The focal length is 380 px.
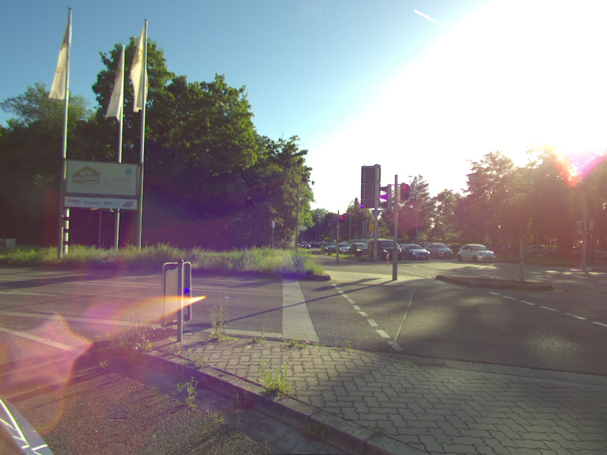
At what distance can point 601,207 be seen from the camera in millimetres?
41217

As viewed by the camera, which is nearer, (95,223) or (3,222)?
(95,223)

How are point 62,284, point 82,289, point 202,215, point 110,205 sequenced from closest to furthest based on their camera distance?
point 82,289, point 62,284, point 110,205, point 202,215

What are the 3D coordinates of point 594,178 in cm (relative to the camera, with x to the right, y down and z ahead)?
(3367, -551, 4328)

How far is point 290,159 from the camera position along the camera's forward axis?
43901mm

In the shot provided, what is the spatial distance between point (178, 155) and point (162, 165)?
14.7 feet

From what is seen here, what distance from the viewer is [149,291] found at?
9779mm

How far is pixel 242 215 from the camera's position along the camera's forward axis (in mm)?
37401

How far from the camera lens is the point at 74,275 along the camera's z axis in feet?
44.1

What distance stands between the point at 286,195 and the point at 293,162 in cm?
1397

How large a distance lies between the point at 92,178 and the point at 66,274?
5.15m

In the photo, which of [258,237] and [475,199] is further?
[475,199]

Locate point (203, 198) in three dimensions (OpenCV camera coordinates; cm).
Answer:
(-942, -270, 3584)

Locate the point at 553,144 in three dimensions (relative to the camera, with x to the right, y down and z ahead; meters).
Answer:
(31.97, -10.29, 47.90)

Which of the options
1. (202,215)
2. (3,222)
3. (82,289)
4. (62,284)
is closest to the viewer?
(82,289)

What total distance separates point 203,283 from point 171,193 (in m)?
25.6

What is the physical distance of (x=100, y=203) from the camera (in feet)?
57.2

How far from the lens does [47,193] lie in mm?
38170

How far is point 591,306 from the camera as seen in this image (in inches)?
315

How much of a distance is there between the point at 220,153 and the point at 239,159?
1.80 metres

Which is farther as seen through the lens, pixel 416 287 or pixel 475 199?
pixel 475 199

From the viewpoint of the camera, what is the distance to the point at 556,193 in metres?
43.0

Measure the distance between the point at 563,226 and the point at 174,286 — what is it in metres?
48.2
